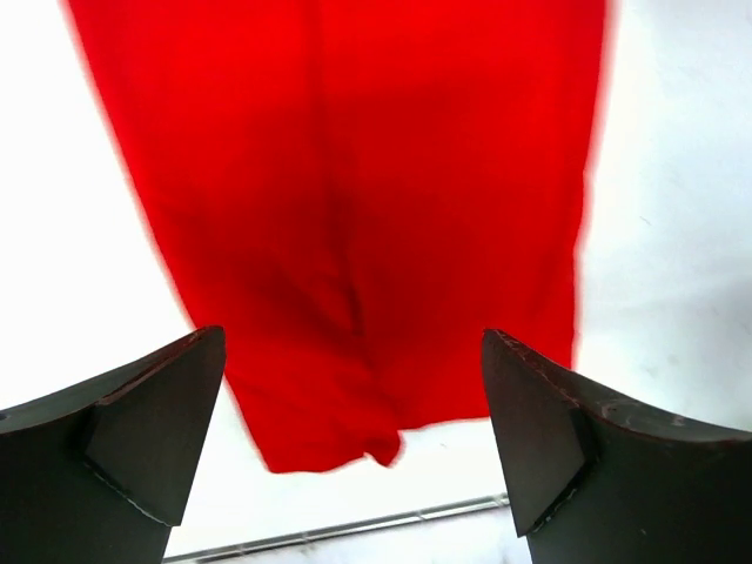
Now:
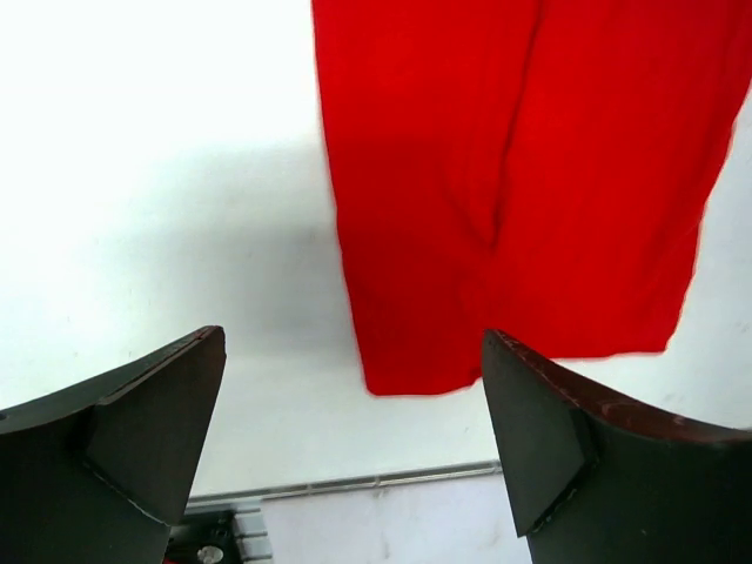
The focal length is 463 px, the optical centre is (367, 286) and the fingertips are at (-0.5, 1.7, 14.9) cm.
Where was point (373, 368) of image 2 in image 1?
[267, 448]
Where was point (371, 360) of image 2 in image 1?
[264, 441]
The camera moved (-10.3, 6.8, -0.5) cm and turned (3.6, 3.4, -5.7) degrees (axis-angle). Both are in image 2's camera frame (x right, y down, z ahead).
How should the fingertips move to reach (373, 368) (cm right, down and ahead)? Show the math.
In image 1: (267, 448)
Lens distortion: small
Corrected for the turn = (267, 448) rotated by (-3.6, -3.4, 5.7) degrees = (217, 472)
Parallax in x = 217 - 373 = -156 px
Pixels from centre = 217 - 367 = -150 px
Depth = (focal length * move right - pixels from centre * move ahead) / parallax = (463 * (-10.3) - (-150) * (-0.5)) / (-156) = (-4768.9 - 75) / (-156) = -4843.9 / (-156) = 31.1 cm
Right of the camera = (x - centre x) * depth / focal length = (373 - 367) * 31.1 / 463 = 0.4 cm
Down from the camera = (y - centre y) * depth / focal length = (368 - 286) * 31.1 / 463 = 5.5 cm
From the fingertips = (right, down, depth) - fingertips = (0.4, 5.5, 31.1) - (-0.5, 1.7, 14.9) = (0.9, 3.8, 16.2) cm
Would closing now pinch that exact spot? no
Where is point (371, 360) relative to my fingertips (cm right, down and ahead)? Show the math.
In image 1: (264, 441)
Lens distortion: small
Corrected for the turn = (264, 441) rotated by (-3.6, -3.4, 5.7) degrees = (215, 464)
Parallax in x = 215 - 371 = -156 px
Pixels from centre = 215 - 367 = -152 px
Depth = (focal length * move right - pixels from centre * move ahead) / parallax = (463 * (-10.3) - (-152) * (-0.5)) / (-156) = (-4768.9 - 76) / (-156) = -4844.9 / (-156) = 31.1 cm
Right of the camera = (x - centre x) * depth / focal length = (371 - 367) * 31.1 / 463 = 0.3 cm
Down from the camera = (y - centre y) * depth / focal length = (360 - 286) * 31.1 / 463 = 5.0 cm
From the fingertips = (right, down, depth) - fingertips = (0.3, 5.0, 31.1) - (-0.5, 1.7, 14.9) = (0.8, 3.3, 16.2) cm
Would closing now pinch that exact spot? no
